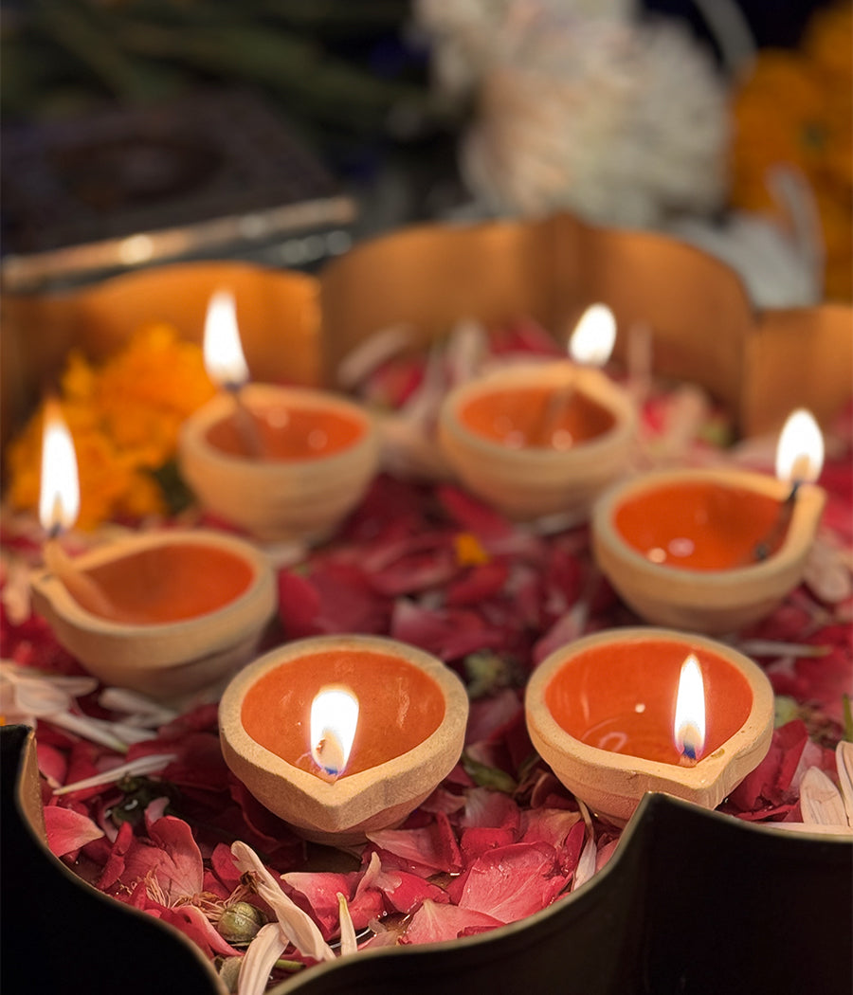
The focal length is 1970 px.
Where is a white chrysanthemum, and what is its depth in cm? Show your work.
Pixel: (600, 124)
Edge pixels: (473, 126), (726, 124)
Span in the image = sqrt((726 - 473)**2 + (126 - 124)**2) = 253 px
Real span ~ 9.2 cm
Distance from the camera = focal length * real span / span in the image = 1970 * 9.2 / 253 = 71.6 cm
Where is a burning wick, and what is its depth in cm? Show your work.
Pixel: (63, 510)
Edge pixels: (45, 402), (81, 605)
Span in the image = sqrt((81 - 45)**2 + (605 - 402)**2) = 206 px
Real span ~ 5.6 cm
Distance from the camera = focal length * real span / span in the image = 1970 * 5.6 / 206 = 53.6 cm
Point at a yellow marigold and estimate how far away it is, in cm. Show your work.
Pixel: (118, 425)
Edge pixels: (35, 508), (190, 342)
Span in the image = sqrt((190 - 35)**2 + (508 - 342)**2) = 227 px
Real span ~ 7.1 cm
Distance from the camera = focal length * real span / span in the image = 1970 * 7.1 / 227 = 61.6 cm
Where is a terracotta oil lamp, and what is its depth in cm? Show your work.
Pixel: (147, 595)
Edge pixels: (40, 514), (245, 660)
Span in the image = sqrt((245 - 40)**2 + (660 - 514)**2) = 252 px
Real span ~ 6.6 cm
Distance from the camera = focal length * real span / span in the image = 1970 * 6.6 / 252 = 51.6 cm
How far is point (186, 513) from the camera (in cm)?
61.4
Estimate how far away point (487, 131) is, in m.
0.73
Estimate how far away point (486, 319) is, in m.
0.69
